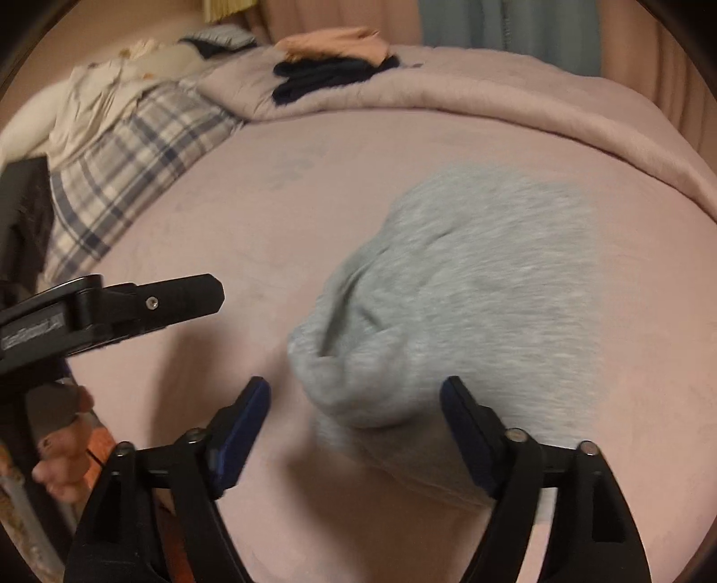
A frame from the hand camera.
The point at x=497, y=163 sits 13 in from the camera.
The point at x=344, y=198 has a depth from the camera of 13 in.
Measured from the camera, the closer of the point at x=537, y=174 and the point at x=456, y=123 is the point at x=537, y=174.
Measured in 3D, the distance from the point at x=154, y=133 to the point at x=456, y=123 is 28 in.
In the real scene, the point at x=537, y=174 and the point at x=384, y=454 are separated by 16 in, point to point.
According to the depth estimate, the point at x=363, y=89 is 19 in from the camera.
